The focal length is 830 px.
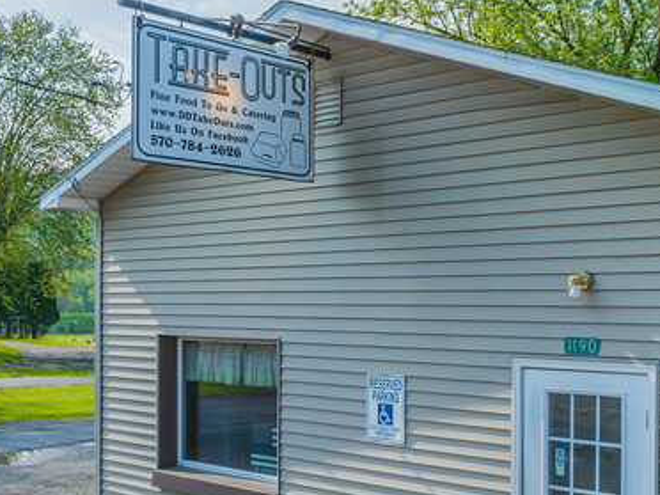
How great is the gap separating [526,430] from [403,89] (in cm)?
265

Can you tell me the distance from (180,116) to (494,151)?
2107mm

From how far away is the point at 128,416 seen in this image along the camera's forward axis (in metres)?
8.74

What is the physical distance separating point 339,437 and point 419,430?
84 centimetres

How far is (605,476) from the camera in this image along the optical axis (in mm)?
4739

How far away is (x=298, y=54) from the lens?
665 centimetres

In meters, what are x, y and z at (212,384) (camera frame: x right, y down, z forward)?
(-1.08, 1.29, 8.03)

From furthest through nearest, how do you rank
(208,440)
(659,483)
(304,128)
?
(208,440) → (304,128) → (659,483)

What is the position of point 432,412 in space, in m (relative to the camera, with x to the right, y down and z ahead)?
(0.72, 1.17, 5.79)

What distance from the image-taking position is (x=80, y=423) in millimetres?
18652

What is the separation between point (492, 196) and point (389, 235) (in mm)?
968

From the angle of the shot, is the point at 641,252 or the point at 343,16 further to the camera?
the point at 343,16

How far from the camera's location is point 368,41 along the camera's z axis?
633 centimetres

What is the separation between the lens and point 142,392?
28.1 feet

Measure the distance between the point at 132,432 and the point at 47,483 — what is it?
4078mm

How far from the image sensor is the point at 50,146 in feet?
114

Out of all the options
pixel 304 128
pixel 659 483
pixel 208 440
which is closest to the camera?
pixel 659 483

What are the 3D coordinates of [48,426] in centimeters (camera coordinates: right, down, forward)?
(-566, 371, 1808)

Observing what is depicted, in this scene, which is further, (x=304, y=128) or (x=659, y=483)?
(x=304, y=128)

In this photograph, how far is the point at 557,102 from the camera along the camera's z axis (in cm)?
518

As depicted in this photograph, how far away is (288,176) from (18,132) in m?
30.2

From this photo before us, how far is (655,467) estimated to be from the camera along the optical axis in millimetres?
4461

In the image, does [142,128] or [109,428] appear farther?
[109,428]
